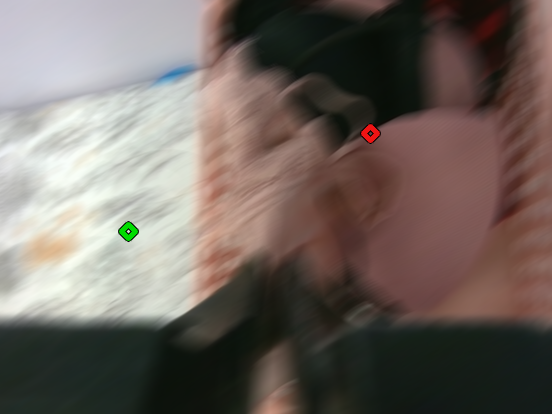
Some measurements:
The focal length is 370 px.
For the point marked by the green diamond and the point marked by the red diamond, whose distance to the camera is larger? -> point marked by the green diamond
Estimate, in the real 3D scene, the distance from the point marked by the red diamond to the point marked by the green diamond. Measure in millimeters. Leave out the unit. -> 270
